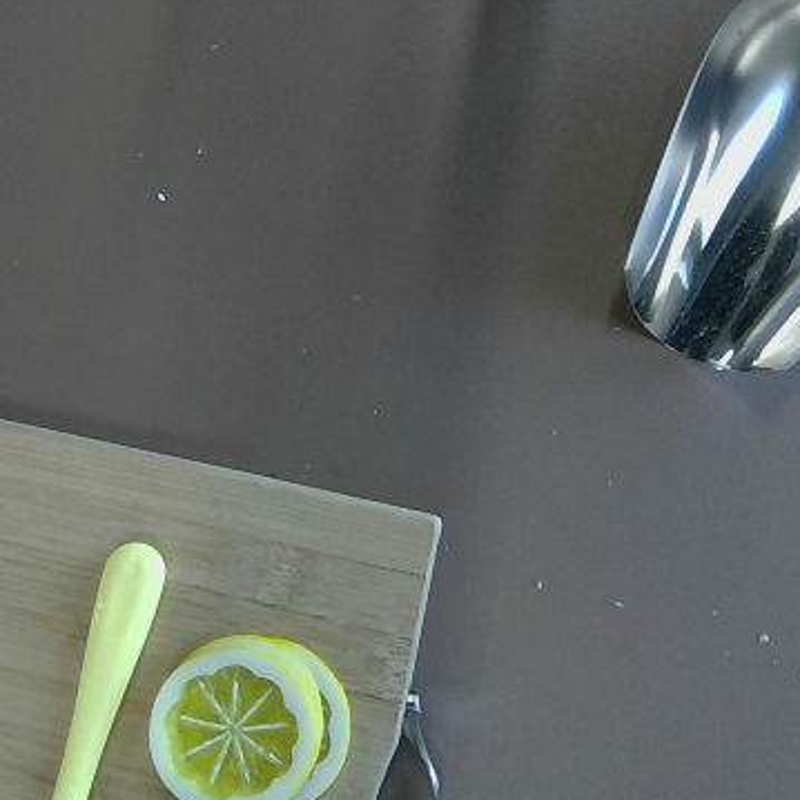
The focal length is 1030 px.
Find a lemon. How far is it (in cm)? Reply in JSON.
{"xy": [237, 720], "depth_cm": 35.6}
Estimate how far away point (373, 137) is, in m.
0.40
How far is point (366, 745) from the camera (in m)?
0.36
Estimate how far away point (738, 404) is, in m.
0.38
